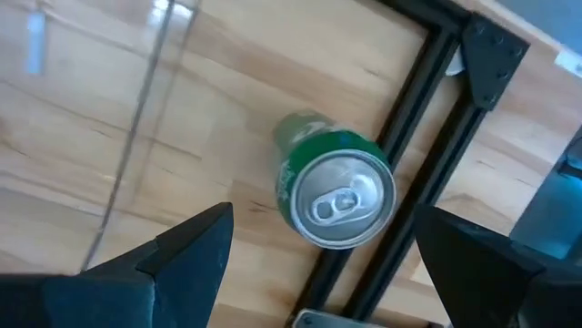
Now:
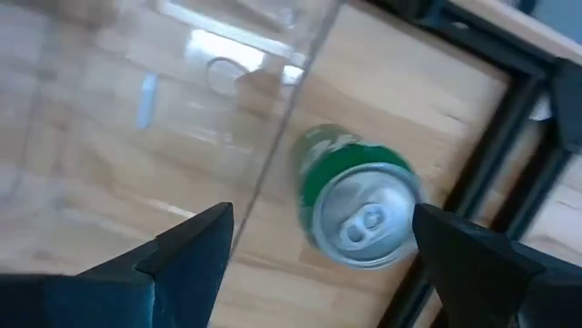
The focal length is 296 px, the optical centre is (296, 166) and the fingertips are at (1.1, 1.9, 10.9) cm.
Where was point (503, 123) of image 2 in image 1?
[419, 78]
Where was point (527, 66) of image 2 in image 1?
[442, 18]
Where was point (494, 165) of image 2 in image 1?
[411, 121]
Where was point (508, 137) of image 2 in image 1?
[424, 92]
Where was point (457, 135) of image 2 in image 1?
[378, 91]
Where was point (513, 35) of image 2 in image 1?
out of view
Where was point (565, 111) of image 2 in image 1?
[474, 66]
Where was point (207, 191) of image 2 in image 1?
[107, 143]
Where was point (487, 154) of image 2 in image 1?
[405, 110]
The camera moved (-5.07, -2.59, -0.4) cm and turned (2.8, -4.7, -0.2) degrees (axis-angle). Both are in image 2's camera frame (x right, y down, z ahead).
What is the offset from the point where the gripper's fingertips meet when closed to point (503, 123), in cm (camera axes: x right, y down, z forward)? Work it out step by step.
Same point in image 1: (419, 78)
Lens distortion: small
Without the rotation = (419, 78) rotated by (-2.8, 4.7, 0.2) degrees = (447, 91)
Shift in x = 447 - 503 = -56 px
Pixels from centre = 447 - 296 = 151 px
Depth = (focal length · move right - pixels from centre · move ahead) / shift = (296 · (-5.07) - 151 · (-0.4)) / (-56) = (-1500.72 - (-60.4)) / (-56) = -1440.32 / (-56) = 25.7 cm
Right of the camera ≈ 18.2 cm
Down from the camera ≈ -3.8 cm
Offset = (right, down, depth) - fingertips = (18.2, -3.8, 25.7) - (1.1, 1.9, 10.9) = (17.1, -5.7, 14.8) cm
If I closed now, would that point be between the fingertips? no
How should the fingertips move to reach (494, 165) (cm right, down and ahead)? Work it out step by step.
Same point in image 1: (411, 121)
Lens distortion: small
Without the rotation = (411, 121) rotated by (-2.8, 4.7, 0.2) degrees = (439, 135)
Shift in x = 439 - 494 = -55 px
Pixels from centre = 439 - 296 = 143 px
Depth = (focal length · move right - pixels from centre · move ahead) / shift = (296 · (-5.07) - 143 · (-0.4)) / (-55) = (-1500.72 - (-57.2)) / (-55) = -1443.52 / (-55) = 26.2 cm
Right of the camera ≈ 17.7 cm
Down from the camera ≈ -0.1 cm
Offset = (right, down, depth) - fingertips = (17.7, -0.1, 26.2) - (1.1, 1.9, 10.9) = (16.6, -2.0, 15.3) cm
If I closed now, would that point be between the fingertips? no
